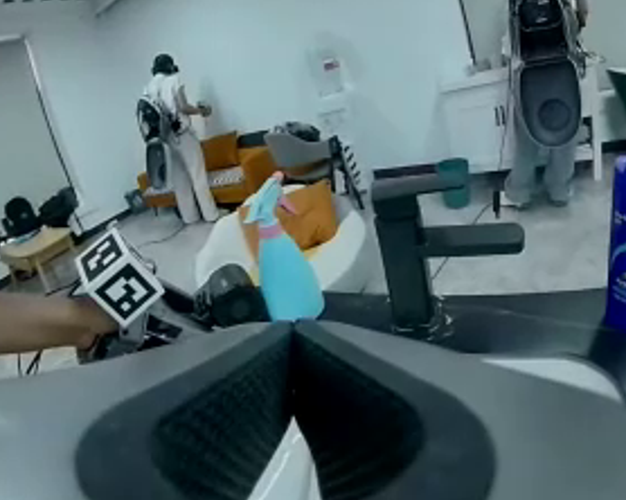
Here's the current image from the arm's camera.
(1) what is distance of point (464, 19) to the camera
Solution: ~2.09 meters
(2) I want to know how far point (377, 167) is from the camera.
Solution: ~3.03 meters
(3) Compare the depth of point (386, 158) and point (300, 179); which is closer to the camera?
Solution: point (300, 179)
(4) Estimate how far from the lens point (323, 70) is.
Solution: ~2.47 meters
